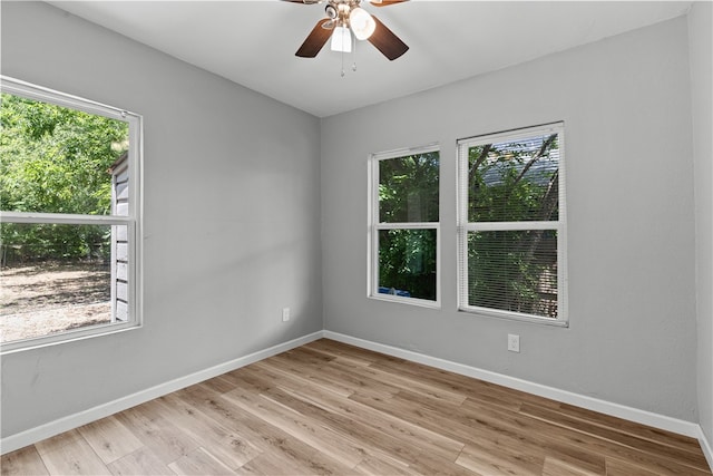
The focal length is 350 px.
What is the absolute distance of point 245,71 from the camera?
112 inches

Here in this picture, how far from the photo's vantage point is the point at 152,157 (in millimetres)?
2486

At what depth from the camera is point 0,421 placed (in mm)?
1856

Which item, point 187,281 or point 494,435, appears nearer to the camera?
point 494,435

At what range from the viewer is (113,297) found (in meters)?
2.34

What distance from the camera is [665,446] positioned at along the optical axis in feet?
6.42

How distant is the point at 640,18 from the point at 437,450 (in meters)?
2.83

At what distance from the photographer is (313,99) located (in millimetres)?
3414

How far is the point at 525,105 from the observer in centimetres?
264

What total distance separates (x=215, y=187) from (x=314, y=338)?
1.92m

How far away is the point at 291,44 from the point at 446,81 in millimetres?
1341

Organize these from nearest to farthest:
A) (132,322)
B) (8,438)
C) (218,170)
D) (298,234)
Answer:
(8,438), (132,322), (218,170), (298,234)

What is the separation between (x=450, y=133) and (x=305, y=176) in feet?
5.12

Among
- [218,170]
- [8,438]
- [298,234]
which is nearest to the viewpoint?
[8,438]

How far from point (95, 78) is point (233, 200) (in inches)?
47.8

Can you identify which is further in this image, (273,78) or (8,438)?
(273,78)

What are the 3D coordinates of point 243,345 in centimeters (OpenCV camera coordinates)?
(-101, 95, 311)

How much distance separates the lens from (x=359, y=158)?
3629mm

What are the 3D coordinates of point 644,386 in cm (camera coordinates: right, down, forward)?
(181, 93, 219)

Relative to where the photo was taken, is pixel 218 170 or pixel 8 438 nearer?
pixel 8 438

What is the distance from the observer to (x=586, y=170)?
7.82 feet

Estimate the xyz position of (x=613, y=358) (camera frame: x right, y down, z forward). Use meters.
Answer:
(1.69, 0.79, 2.29)

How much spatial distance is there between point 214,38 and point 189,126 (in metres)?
0.68
